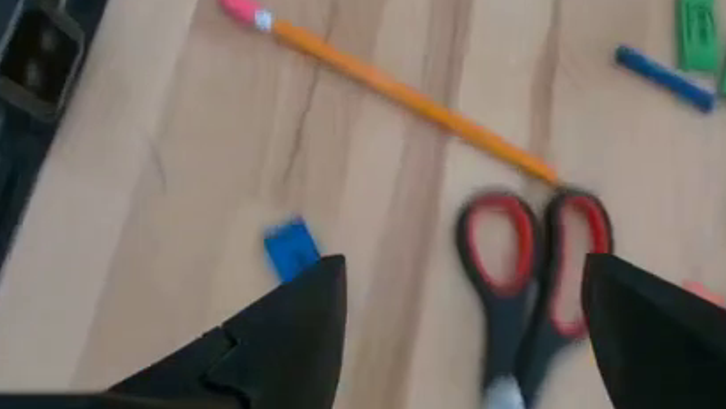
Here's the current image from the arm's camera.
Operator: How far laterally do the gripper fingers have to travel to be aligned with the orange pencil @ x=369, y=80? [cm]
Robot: It's 3.0 cm left.
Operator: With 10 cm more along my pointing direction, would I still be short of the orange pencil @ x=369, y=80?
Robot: yes
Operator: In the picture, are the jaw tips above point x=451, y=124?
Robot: No.
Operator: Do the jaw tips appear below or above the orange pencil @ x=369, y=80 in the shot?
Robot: The jaw tips appear below the orange pencil @ x=369, y=80 in the shot.
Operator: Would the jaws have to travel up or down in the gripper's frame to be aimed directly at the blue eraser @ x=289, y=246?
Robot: Move the gripper down.
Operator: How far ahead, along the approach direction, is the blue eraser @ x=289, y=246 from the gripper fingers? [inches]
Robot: Estimated 5.3 in.
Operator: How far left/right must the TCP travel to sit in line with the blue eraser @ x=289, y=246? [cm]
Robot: It comes to 6.4 cm left.
